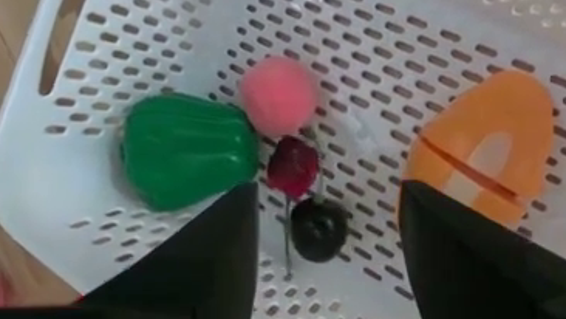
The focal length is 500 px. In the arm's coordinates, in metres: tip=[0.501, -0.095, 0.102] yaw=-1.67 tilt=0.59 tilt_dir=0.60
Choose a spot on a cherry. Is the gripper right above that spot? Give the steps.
Cherry: pixel (317, 216)
Where the gripper would land: (412, 179)
Gap right in the picture ≈ -0.036 m
Gap up in the picture ≈ -0.016 m
Picture right, in the arm's axes = (cos(yaw), sin(yaw)) = (cos(-1.67), sin(-1.67)) = (-0.099, -0.995)
Picture up, in the arm's axes = (-sin(yaw), cos(yaw)) = (0.995, -0.099)
Move = gap right × picture right + gap up × picture up = -0.036 × (-0.099, -0.995) + (-0.016) × (0.995, -0.099) = (-0.012, 0.037) m
New position = tip + move = (0.501, -0.095) + (-0.012, 0.037) = (0.489, -0.058) m
Distance to move = √((-0.012)² + 0.037²) = 0.039 m
Lined up (within 0.02 m)? 0.039 ≥ 0.02, so no
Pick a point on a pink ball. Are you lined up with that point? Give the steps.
Pink ball: pixel (276, 84)
Where the gripper would land: (412, 179)
Gap right in the picture ≈ -0.048 m
Gap up in the picture ≈ 0.036 m
Picture right, in the arm's axes = (cos(yaw), sin(yaw)) = (cos(-1.67), sin(-1.67)) = (-0.099, -0.995)
Picture up, in the arm's axes = (-sin(yaw), cos(yaw)) = (0.995, -0.099)
Move = gap right × picture right + gap up × picture up = -0.048 × (-0.099, -0.995) + 0.036 × (0.995, -0.099) = (0.041, 0.044) m
New position = tip + move = (0.501, -0.095) + (0.041, 0.044) = (0.542, -0.051) m
Distance to move = √(0.041² + 0.044²) = 0.060 m
Lined up (within 0.02 m)? 0.060 ≥ 0.02, so no
